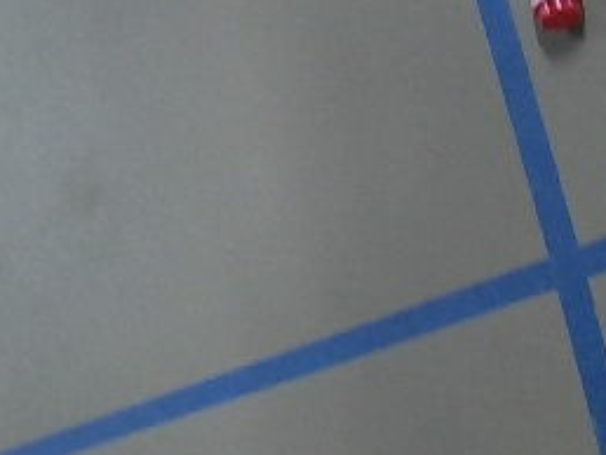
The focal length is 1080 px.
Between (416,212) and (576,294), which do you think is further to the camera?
(416,212)

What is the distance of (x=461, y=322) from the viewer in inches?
13.34

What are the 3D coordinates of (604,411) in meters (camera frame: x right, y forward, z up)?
(0.088, 0.308, -0.054)

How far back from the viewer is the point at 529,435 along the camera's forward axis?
0.320m

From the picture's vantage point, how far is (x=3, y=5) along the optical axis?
480 millimetres

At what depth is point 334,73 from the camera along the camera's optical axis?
1.251 ft

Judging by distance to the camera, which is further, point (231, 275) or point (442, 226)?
point (231, 275)

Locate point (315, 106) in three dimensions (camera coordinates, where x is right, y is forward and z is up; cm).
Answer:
(0.5, 38.3, 4.1)

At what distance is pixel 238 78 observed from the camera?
1.327 feet

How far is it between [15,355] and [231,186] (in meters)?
0.120

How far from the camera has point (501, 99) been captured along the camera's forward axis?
0.344m

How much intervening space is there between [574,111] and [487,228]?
0.045 metres

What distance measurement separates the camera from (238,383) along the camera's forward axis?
38.4 cm

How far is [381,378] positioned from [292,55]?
0.120 meters

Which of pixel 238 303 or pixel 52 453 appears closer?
pixel 238 303

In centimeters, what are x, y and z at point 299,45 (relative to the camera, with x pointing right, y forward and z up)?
(0.0, 39.1, 6.3)

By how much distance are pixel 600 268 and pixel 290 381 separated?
11.6cm

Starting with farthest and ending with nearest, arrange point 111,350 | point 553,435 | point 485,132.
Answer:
1. point 111,350
2. point 485,132
3. point 553,435

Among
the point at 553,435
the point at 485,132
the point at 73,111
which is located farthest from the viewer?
the point at 73,111

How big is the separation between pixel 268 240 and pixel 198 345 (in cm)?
4.7

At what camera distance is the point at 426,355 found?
0.344 meters

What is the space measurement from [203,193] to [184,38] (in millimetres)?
60

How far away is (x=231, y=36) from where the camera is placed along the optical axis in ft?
1.344
